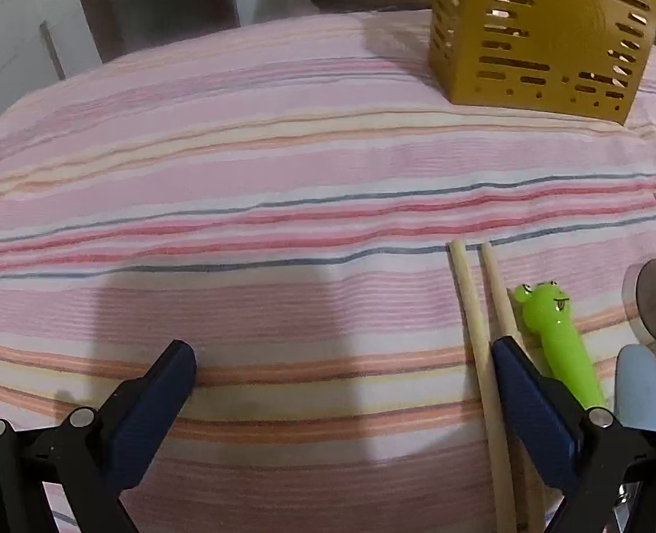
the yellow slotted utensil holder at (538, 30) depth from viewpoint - 14.6 centimetres
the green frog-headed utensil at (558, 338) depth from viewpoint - 10.0 centimetres
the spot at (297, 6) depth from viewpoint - 83.0 centimetres
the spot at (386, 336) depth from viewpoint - 11.6 centimetres
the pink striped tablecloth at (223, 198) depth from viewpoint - 15.6 centimetres
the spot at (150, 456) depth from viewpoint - 7.6 centimetres
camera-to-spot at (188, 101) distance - 21.1 centimetres
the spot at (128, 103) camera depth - 22.1 centimetres
